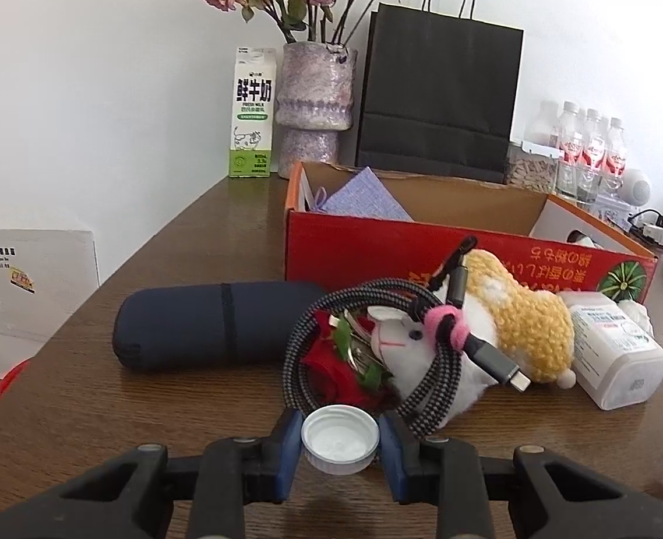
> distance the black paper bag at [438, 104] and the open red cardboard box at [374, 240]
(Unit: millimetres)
490 mm
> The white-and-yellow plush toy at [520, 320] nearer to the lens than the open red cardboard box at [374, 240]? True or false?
True
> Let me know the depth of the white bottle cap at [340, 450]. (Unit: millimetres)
125 mm
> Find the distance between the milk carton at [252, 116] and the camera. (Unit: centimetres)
71.4 cm
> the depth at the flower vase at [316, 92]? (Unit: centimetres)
67.4 cm
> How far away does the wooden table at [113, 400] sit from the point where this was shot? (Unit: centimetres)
20.8 cm
